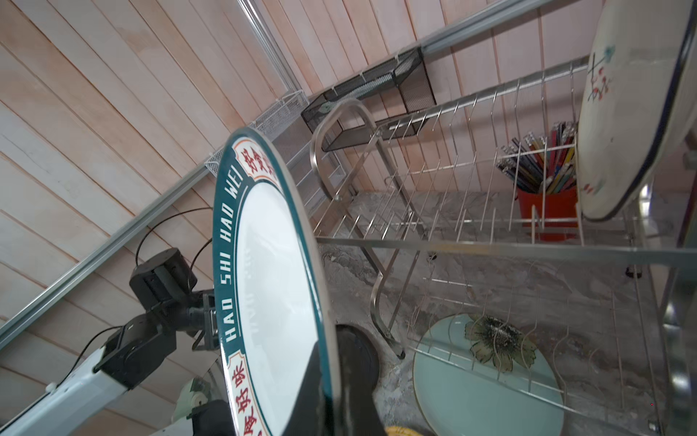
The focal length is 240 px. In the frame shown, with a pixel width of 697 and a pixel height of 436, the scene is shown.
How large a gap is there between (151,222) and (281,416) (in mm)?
647

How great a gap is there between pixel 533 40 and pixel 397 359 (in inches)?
23.72

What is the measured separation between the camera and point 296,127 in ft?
2.59

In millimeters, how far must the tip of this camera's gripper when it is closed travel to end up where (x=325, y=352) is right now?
30

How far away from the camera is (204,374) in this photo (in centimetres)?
72.9

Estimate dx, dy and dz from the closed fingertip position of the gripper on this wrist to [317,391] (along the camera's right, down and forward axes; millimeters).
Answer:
(-3, -7, -30)

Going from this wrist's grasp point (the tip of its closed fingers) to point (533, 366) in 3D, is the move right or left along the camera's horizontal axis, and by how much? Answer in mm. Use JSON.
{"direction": "right", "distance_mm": 296}

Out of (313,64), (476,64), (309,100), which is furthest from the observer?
(309,100)

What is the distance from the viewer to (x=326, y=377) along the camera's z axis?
2.61 inches

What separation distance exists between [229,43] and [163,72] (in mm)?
204

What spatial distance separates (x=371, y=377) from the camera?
0.46m

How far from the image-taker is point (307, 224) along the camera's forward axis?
0.08 m

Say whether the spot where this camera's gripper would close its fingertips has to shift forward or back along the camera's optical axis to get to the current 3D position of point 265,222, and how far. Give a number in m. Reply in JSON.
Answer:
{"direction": "forward", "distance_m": 0.078}

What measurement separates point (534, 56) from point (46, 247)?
103.6 centimetres

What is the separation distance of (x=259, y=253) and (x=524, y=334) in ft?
1.48

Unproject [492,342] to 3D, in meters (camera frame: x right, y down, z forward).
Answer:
(0.267, 0.199, 0.403)

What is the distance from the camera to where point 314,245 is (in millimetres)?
78

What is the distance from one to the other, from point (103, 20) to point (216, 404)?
0.81 meters

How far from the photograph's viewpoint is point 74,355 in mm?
556

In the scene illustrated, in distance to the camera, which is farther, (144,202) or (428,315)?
(144,202)

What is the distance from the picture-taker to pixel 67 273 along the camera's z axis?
514 millimetres

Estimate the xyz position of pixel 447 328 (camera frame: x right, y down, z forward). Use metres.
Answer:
(0.213, 0.197, 0.446)

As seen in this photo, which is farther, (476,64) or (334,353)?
(476,64)

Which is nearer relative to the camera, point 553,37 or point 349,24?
point 553,37

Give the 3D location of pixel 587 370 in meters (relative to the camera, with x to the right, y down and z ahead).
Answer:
(0.351, 0.200, 0.333)

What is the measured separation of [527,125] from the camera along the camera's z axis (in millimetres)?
518

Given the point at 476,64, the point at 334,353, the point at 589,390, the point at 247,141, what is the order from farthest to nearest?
the point at 476,64 → the point at 589,390 → the point at 247,141 → the point at 334,353
